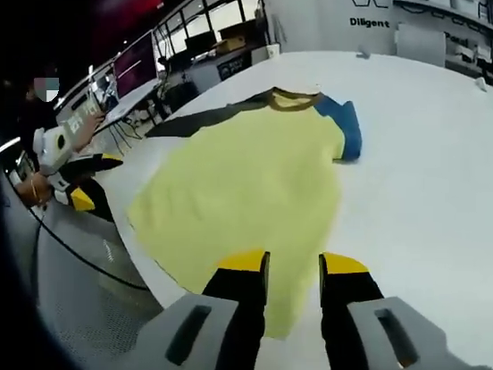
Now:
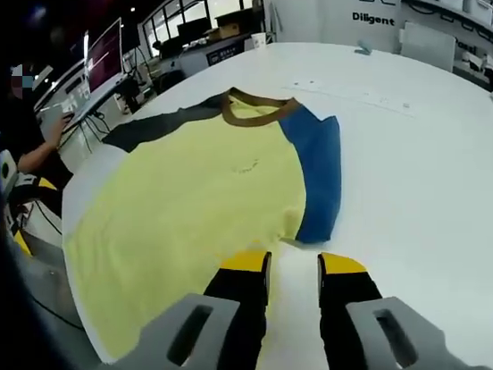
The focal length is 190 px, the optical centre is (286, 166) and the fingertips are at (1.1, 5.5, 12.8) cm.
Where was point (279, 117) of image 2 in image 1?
[313, 104]
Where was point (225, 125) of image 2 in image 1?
[273, 112]
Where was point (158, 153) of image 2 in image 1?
[217, 135]
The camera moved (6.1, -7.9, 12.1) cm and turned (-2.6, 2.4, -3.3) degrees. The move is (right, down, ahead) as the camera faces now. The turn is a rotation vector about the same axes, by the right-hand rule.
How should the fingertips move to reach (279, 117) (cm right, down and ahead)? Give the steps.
Match in image 1: (313, 104)
Lens distortion: too large to triangulate
Estimated depth ≈ 27.7 cm
Right of the camera ≈ -1.1 cm
Down from the camera ≈ -7.4 cm
From the fingertips = (right, down, depth) − fingertips = (-1.1, -7.4, 27.7) − (1.1, 5.5, 12.8) = (-2.2, -12.9, 14.9) cm
Would the fingertips close on that exact spot? no
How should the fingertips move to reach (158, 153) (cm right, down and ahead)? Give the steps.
Match in image 1: (217, 135)
Lens distortion: too large to triangulate
Estimated depth ≈ 25.8 cm
Right of the camera ≈ -20.8 cm
Down from the camera ≈ -2.2 cm
From the fingertips = (right, down, depth) − fingertips = (-20.8, -2.2, 25.8) − (1.1, 5.5, 12.8) = (-21.9, -7.7, 13.0) cm
Would the fingertips close on that exact spot? no
